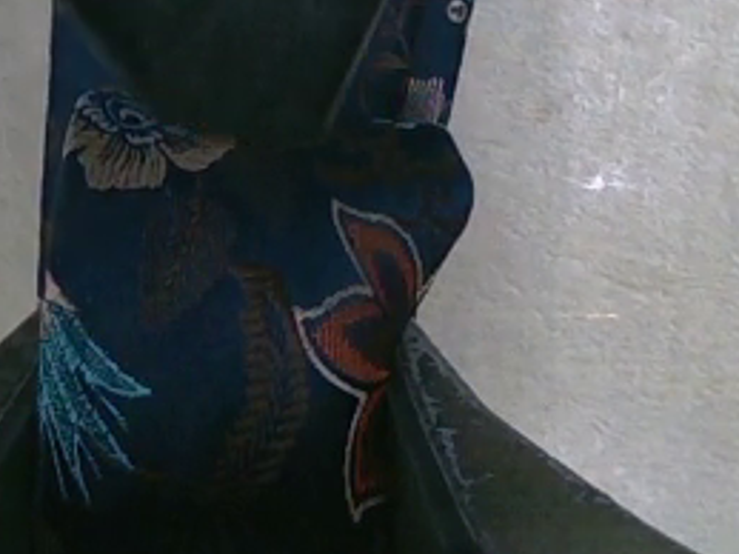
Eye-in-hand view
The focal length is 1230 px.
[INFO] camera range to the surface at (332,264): 0.12 metres
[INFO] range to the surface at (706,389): 0.17 metres
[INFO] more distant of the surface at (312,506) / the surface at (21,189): the surface at (21,189)
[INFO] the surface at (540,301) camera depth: 0.16 metres
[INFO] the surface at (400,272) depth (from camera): 0.12 metres
